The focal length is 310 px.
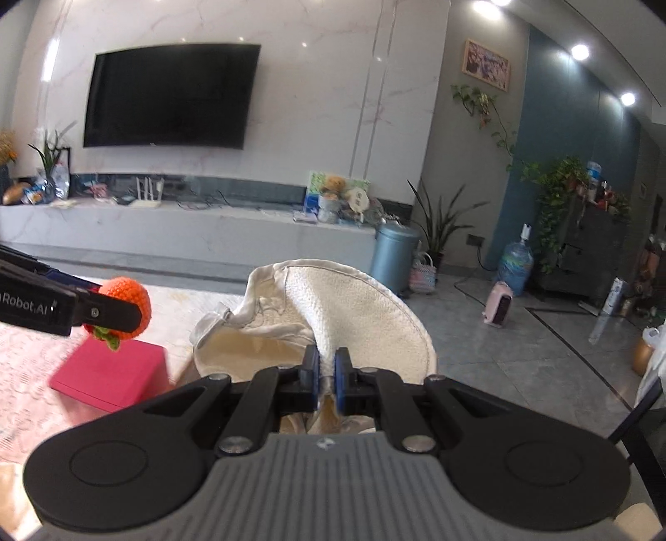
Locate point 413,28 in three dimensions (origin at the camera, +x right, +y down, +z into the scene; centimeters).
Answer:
(56.6, -168.6, 152.4)

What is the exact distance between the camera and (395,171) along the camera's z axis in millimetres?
1952

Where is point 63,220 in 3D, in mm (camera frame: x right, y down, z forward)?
(-1813, -409, 1526)

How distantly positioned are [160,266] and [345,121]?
4.694ft

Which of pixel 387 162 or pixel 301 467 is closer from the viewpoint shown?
pixel 301 467

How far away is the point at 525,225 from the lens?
2059mm

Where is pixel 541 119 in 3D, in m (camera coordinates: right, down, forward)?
(1.729, -1.304, 1.843)

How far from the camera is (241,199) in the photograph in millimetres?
1926

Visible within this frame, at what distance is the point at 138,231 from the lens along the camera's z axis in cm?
165.7

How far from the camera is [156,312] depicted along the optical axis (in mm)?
571

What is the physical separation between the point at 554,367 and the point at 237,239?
6.397 ft

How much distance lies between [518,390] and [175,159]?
2314 millimetres

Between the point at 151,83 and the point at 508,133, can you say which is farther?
the point at 508,133

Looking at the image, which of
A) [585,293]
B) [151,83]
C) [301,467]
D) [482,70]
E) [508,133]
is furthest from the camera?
[585,293]

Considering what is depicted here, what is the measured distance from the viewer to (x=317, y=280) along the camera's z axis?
169 millimetres

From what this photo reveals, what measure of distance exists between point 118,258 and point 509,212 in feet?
9.284

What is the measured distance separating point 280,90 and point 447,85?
3.742ft

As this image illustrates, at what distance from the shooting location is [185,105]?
152.1 centimetres

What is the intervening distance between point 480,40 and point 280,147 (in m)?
1.726

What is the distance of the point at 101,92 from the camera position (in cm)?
135.2

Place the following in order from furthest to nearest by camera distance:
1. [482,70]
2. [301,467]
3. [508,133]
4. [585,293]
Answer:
[585,293]
[508,133]
[482,70]
[301,467]

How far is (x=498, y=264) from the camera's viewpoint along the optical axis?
229.7cm

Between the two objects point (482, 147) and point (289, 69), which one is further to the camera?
point (482, 147)
